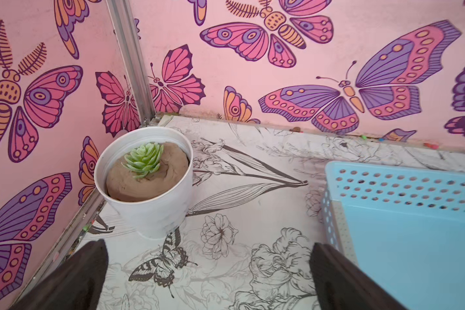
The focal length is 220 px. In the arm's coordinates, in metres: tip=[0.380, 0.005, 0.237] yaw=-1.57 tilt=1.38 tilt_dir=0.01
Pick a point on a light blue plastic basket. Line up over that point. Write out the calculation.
Light blue plastic basket: pixel (438, 230)
Going straight down, the gripper lands: below the picture
Gap right in the picture ≈ 0.316 m
Gap up in the picture ≈ 0.121 m
Picture right, in the arm's axes = (cos(yaw), sin(yaw)) = (cos(-1.57), sin(-1.57)) = (0.001, -1.000)
Picture up, in the arm's axes = (-sin(yaw), cos(yaw)) = (1.000, 0.001)
Move = gap right · picture right + gap up · picture up = 0.316 · (0.001, -1.000) + 0.121 · (1.000, 0.001) = (0.121, -0.316) m
Goal = tip + move = (0.380, 0.005) + (0.121, -0.316) = (0.501, -0.311) m
Distance to move = √(0.121² + (-0.316)²) = 0.338 m
Lined up to begin with (within 0.02 m)? 0.338 ≥ 0.02, so no
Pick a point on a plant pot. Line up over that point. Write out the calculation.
Plant pot: pixel (156, 215)
Going straight down, the gripper lands: below the picture
Gap right in the picture ≈ -0.072 m
Gap up in the picture ≈ 0.108 m
Picture right, in the arm's axes = (cos(yaw), sin(yaw)) = (cos(-1.57), sin(-1.57)) = (0.001, -1.000)
Picture up, in the arm's axes = (-sin(yaw), cos(yaw)) = (1.000, 0.001)
Move = gap right · picture right + gap up · picture up = -0.072 · (0.001, -1.000) + 0.108 · (1.000, 0.001) = (0.108, 0.072) m
Goal = tip + move = (0.380, 0.005) + (0.108, 0.072) = (0.488, 0.077) m
Distance to move = √(0.108² + 0.072²) = 0.130 m
Lined up to begin with (within 0.02 m)? 0.130 ≥ 0.02, so no
